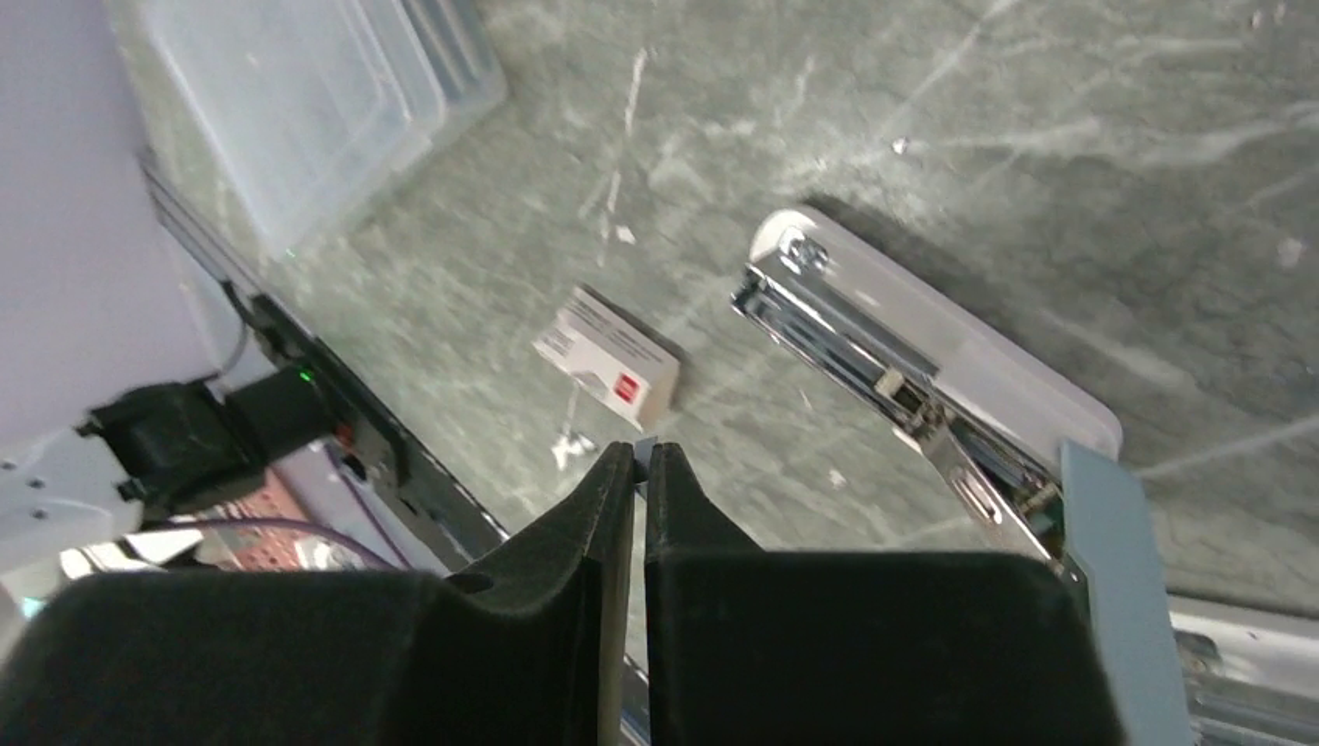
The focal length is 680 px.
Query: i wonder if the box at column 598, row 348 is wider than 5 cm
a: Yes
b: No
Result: b
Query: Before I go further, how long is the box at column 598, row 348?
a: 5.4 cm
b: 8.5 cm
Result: a
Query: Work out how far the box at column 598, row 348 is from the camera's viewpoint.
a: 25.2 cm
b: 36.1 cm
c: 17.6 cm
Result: a
